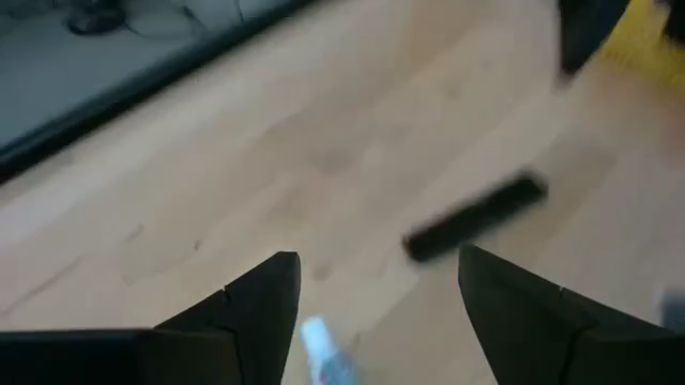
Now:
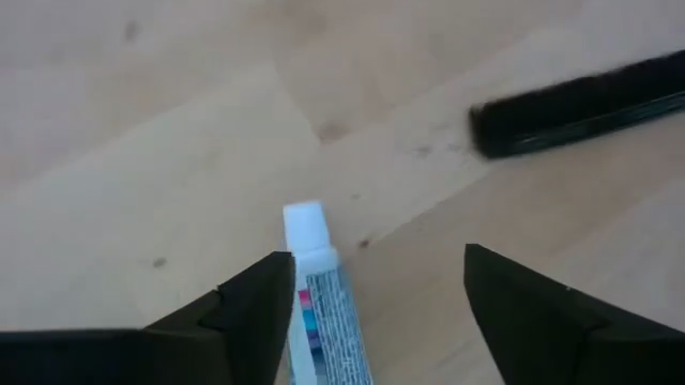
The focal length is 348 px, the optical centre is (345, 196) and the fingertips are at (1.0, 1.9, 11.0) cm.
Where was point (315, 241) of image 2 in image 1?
[323, 344]
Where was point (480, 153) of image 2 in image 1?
[414, 261]
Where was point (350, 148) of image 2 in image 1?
[336, 279]
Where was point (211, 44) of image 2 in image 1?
[243, 239]
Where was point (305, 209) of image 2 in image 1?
[314, 322]
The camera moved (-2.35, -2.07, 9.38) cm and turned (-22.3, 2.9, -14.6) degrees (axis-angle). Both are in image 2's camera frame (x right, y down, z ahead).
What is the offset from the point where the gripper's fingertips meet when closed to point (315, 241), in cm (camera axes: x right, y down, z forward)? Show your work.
Same point in image 1: (323, 344)
Lens distortion: small
With the camera's turn undone = (323, 344) rotated by (22.3, -2.9, 14.6) degrees = (290, 191)
Disparity in y = 191 - 241 = -50 px
Pixels from centre = 191 - 196 = -5 px
Depth = (focal length · move down - pixels from centre · move ahead) / disparity = (348 · (-2.07) - (-5) · 9.38) / (-50) = (-720.36 - (-46.9)) / (-50) = -673.46 / (-50) = 13.5 cm
Right of the camera = (x - centre x) · depth / focal length = (315 - 345) · 13.5 / 348 = -1.2 cm
Down from the camera = (y - centre y) · depth / focal length = (241 - 196) · 13.5 / 348 = 1.7 cm
From the fingertips = (right, down, depth) - fingertips = (-1.2, 1.7, 13.5) - (1.0, 1.9, 11.0) = (-2.2, -0.2, 2.5) cm
Would the fingertips close on that exact spot? no
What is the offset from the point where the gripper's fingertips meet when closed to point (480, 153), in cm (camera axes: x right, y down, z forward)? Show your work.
Same point in image 1: (414, 261)
Lens distortion: small
With the camera's turn undone = (414, 261) rotated by (22.3, -2.9, 14.6) degrees = (394, 138)
Disparity in x = 394 - 480 = -86 px
Pixels from centre = 394 - 345 = 49 px
Depth = (focal length · move right - pixels from centre · move ahead) / disparity = (348 · (-2.35) - 49 · 9.38) / (-86) = (-817.8 - 459.62) / (-86) = -1277.42 / (-86) = 14.9 cm
Right of the camera = (x - centre x) · depth / focal length = (480 - 345) · 14.9 / 348 = 5.8 cm
Down from the camera = (y - centre y) · depth / focal length = (153 - 196) · 14.9 / 348 = -1.8 cm
From the fingertips = (right, down, depth) - fingertips = (5.8, -1.8, 14.9) - (1.0, 1.9, 11.0) = (4.8, -3.7, 3.9) cm
Would the fingertips close on that exact spot? no
